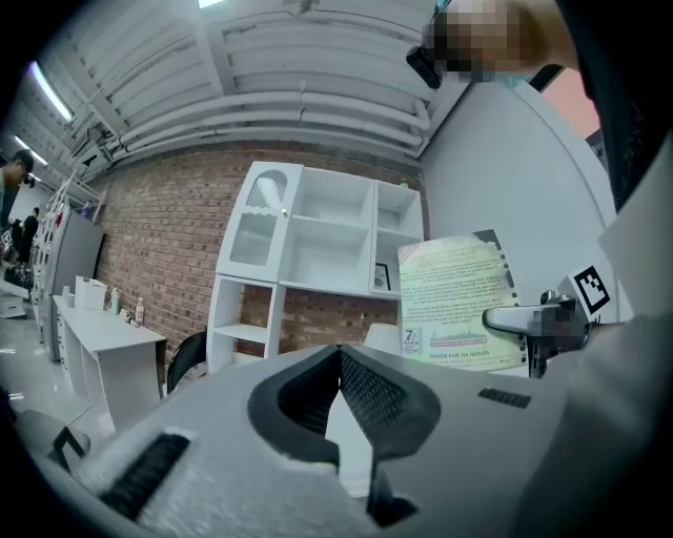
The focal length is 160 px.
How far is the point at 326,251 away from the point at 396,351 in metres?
0.676

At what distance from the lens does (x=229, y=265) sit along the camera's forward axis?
61.5 centimetres

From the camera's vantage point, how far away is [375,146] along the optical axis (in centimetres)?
127.6

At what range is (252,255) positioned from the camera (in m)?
0.645

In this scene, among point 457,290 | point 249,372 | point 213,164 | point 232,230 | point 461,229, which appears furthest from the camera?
point 213,164

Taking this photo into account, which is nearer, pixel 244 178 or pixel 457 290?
pixel 457 290

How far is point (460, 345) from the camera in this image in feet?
0.532

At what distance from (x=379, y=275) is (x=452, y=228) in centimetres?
62.9

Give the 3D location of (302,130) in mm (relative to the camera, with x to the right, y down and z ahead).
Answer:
(-277, -1126, 1047)

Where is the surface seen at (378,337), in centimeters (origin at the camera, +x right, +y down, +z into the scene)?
(20.7, 34.8, 73.4)

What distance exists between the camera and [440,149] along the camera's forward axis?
1021 millimetres

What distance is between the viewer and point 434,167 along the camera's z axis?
3.651 feet

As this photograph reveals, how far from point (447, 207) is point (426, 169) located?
54.2cm

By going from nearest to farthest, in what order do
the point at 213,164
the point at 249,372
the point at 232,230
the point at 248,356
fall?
the point at 249,372 → the point at 232,230 → the point at 248,356 → the point at 213,164

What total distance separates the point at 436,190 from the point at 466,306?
1318 mm

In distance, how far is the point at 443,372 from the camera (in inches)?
2.48

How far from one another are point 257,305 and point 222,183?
3.307 feet

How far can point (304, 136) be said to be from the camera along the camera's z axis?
116.3 centimetres

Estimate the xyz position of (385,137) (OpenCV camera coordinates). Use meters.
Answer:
(0.414, -1.102, 1.080)

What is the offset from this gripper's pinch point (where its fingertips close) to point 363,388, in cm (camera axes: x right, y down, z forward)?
(0.7, 1.5, -3.4)

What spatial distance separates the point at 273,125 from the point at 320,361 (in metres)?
1.633

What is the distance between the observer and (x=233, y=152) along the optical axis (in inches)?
42.92

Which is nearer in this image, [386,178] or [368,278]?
[368,278]

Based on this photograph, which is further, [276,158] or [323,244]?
[276,158]

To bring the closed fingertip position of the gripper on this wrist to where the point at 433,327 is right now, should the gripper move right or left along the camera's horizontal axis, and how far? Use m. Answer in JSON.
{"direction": "right", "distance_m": 0.126}

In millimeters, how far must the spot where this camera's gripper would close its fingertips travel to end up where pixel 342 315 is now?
874

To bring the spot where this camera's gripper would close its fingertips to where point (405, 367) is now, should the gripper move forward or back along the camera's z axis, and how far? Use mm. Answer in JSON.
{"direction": "back", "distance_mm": 37}
